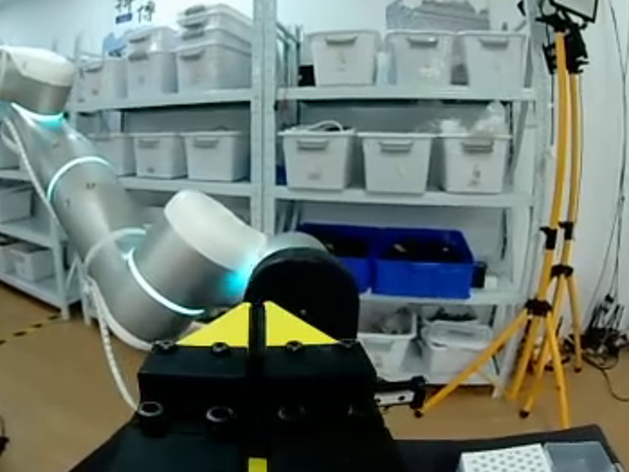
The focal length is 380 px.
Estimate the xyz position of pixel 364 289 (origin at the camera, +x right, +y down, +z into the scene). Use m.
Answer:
(0.213, 0.225, 1.580)

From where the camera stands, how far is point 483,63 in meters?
1.310

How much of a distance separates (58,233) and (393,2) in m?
2.415

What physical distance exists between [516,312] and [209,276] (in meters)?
1.586

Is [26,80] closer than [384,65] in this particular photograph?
Yes

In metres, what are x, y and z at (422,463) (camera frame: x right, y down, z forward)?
(0.148, 0.301, 0.418)

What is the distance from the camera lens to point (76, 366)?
5.358 ft

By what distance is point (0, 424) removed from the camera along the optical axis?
1053mm

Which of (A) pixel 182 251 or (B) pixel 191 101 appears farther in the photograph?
(B) pixel 191 101

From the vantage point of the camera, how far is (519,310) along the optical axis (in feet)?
4.893

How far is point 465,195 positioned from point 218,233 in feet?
4.152

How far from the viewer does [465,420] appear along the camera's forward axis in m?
1.457

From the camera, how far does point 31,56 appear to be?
1.290 feet

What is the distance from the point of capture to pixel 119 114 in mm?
2165

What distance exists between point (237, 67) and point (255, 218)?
29.09 inches

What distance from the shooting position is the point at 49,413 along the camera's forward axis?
1.244 m

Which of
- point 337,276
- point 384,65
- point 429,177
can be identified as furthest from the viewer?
point 384,65

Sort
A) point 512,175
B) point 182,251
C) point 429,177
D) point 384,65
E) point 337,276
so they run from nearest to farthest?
point 337,276 → point 182,251 → point 429,177 → point 384,65 → point 512,175

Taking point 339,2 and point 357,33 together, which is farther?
point 339,2

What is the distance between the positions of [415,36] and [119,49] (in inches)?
79.57

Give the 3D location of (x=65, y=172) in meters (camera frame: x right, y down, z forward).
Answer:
(-0.308, -0.070, 0.396)

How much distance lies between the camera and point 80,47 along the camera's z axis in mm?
1678

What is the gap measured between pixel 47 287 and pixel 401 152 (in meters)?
2.436
